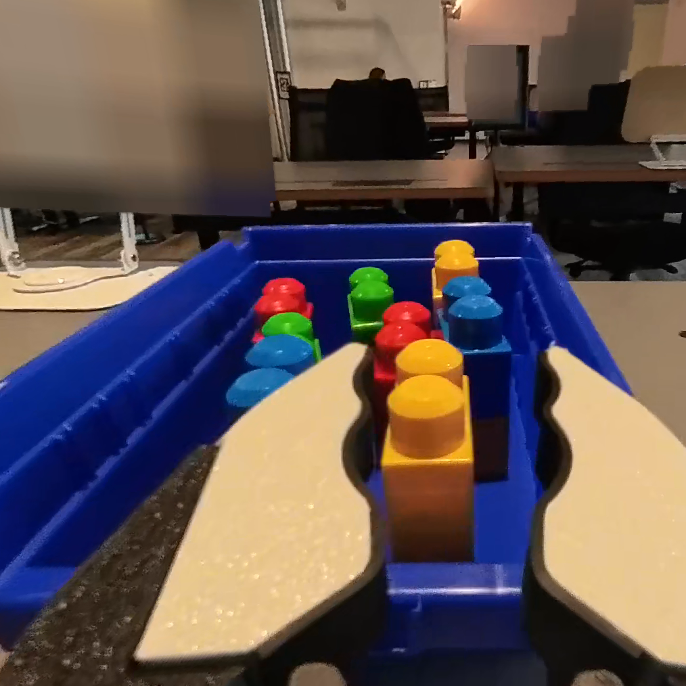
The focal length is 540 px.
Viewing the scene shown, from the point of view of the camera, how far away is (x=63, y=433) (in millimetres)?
232

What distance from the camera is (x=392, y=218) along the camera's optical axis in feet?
5.990

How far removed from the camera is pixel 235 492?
0.280 ft

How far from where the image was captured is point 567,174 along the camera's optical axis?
5.191ft

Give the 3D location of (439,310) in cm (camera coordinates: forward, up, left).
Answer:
(30.5, 1.8, -5.6)

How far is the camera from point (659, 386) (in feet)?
1.305

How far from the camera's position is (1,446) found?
0.208 m

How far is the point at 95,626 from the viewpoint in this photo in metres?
0.068

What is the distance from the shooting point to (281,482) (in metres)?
0.086

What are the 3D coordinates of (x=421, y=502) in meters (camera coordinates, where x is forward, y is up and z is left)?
(0.187, -0.057, -0.029)

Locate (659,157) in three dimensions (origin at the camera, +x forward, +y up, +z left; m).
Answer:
(1.562, 0.573, -0.975)

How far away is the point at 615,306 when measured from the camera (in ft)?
1.871

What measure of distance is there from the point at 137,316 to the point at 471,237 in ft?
0.742
